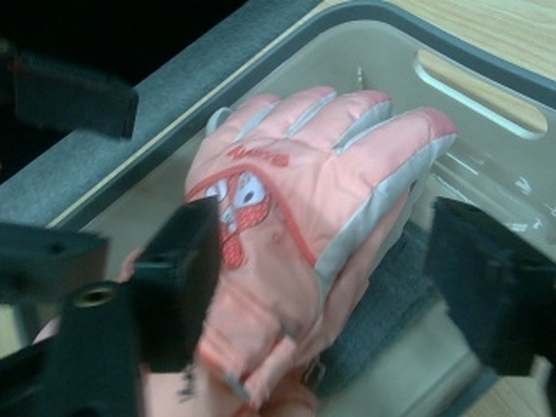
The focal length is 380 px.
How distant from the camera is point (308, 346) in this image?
124 millimetres

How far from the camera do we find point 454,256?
0.081 metres

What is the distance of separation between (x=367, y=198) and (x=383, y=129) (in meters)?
0.039

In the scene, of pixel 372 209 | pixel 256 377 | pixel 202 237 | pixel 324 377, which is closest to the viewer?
pixel 202 237

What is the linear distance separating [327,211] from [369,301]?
84mm

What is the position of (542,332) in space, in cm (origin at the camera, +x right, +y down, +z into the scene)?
(4.8, 2.2, 6.6)

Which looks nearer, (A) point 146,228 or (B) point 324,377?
(B) point 324,377

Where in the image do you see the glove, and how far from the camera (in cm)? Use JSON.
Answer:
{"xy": [311, 174], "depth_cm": 15.2}

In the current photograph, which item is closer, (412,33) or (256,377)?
(256,377)

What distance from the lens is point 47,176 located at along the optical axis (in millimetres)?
1246

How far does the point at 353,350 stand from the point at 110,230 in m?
0.160

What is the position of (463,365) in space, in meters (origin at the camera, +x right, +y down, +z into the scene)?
(0.097, 0.082, 0.193)

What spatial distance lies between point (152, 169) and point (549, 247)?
0.235 m

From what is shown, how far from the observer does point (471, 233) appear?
3.02 inches

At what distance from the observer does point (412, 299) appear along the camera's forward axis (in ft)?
0.656

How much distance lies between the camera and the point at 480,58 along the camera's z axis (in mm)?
180

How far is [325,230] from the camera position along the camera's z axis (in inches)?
5.61

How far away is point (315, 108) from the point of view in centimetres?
19.1
